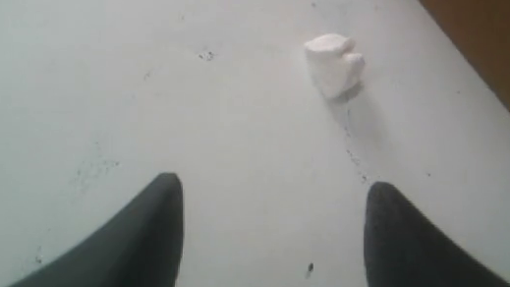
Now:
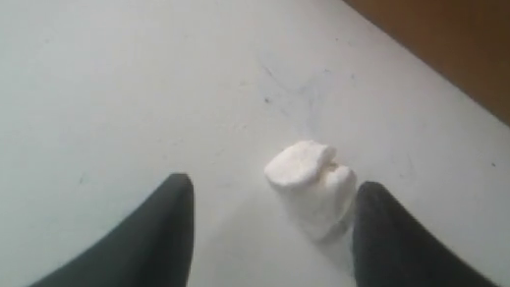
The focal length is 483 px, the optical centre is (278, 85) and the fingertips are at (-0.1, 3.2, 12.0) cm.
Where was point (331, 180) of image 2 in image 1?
[349, 58]
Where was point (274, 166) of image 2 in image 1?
[311, 43]
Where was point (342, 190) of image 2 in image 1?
[354, 68]
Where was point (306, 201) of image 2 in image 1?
[328, 68]
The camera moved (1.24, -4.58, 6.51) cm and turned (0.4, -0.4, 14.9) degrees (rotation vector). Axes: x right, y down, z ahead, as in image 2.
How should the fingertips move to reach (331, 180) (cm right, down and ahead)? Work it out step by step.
Same point in image 1: (349, 58)
Lens distortion: small
Corrected for the turn = (349, 58) rotated by (-0.4, 0.4, -14.9) degrees = (343, 44)
Shift in y = 44 − 180 = -136 px
Pixels from centre = 44 − 85 = -41 px
Depth = (focal length × move down − pixels from centre × move ahead) / shift = (483 × (-4.58) − (-41) × 6.51) / (-136) = (-2212.14 − (-266.91)) / (-136) = -1945.23 / (-136) = 14.3 cm
Right of the camera = (x − centre x) × depth / focal length = (331 − 278) × 14.3 / 483 = 1.6 cm
Down from the camera = (y − centre y) × depth / focal length = (180 − 85) × 14.3 / 483 = 2.8 cm
Offset = (right, down, depth) − fingertips = (1.6, 2.8, 14.3) − (-0.1, 3.2, 12.0) = (1.7, -0.4, 2.3) cm
Between the fingers? no
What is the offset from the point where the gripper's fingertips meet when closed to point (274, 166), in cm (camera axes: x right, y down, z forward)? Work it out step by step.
Same point in image 1: (311, 43)
Lens distortion: small
Corrected for the turn = (311, 43) rotated by (-0.4, 0.4, -14.9) degrees = (303, 39)
Shift in y = 39 − 166 = -127 px
Pixels from centre = 39 − 85 = -46 px
Depth = (focal length × move down − pixels from centre × move ahead) / shift = (483 × (-4.58) − (-46) × 6.51) / (-127) = (-2212.14 − (-299.46)) / (-127) = -1912.68 / (-127) = 15.1 cm
Right of the camera = (x − centre x) × depth / focal length = (274 − 278) × 15.1 / 483 = -0.1 cm
Down from the camera = (y − centre y) × depth / focal length = (166 − 85) × 15.1 / 483 = 2.5 cm
Offset = (right, down, depth) − fingertips = (-0.1, 2.5, 15.1) − (-0.1, 3.2, 12.0) = (0.0, -0.7, 3.1) cm
Between the fingers? no
